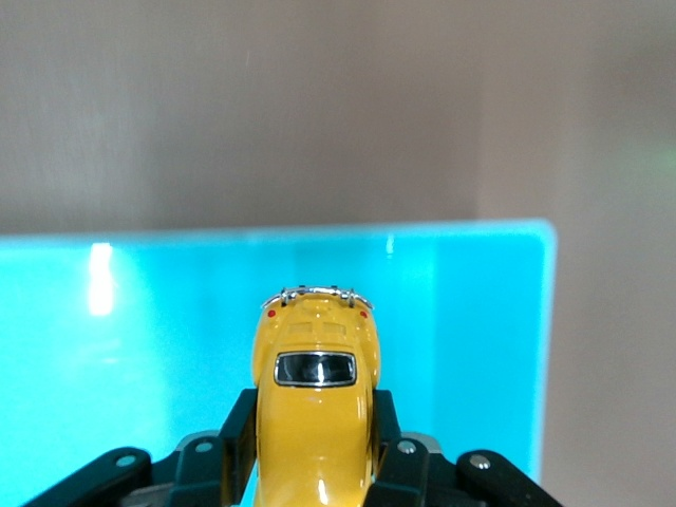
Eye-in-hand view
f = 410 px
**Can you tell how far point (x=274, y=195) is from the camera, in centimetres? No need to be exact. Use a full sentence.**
The camera sees point (x=274, y=195) at a depth of 26 centimetres.

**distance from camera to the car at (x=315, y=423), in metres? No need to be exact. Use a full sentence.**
Looking through the camera, the car at (x=315, y=423) is about 0.13 metres away.

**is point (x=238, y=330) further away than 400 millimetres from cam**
no

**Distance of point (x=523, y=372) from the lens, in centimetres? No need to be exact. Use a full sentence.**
The camera is separated from point (x=523, y=372) by 25 centimetres.

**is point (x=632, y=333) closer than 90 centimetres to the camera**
yes

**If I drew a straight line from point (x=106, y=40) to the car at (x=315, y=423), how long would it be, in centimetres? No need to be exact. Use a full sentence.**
The actual distance between point (x=106, y=40) and the car at (x=315, y=423) is close to 23 centimetres.

